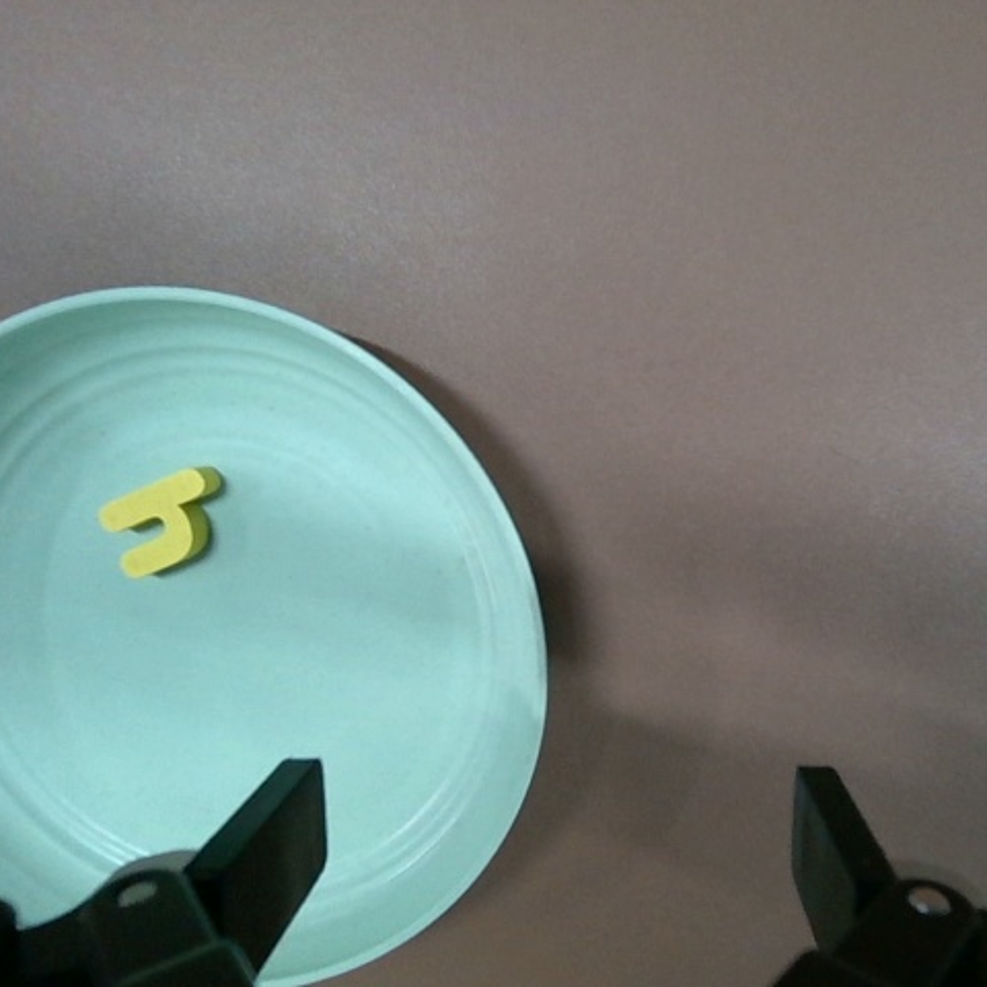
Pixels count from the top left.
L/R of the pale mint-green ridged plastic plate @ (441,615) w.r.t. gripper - Left.
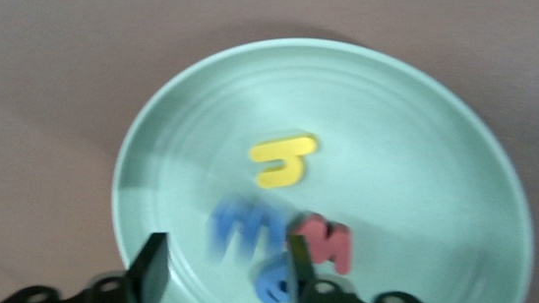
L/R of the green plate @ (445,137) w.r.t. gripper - Right.
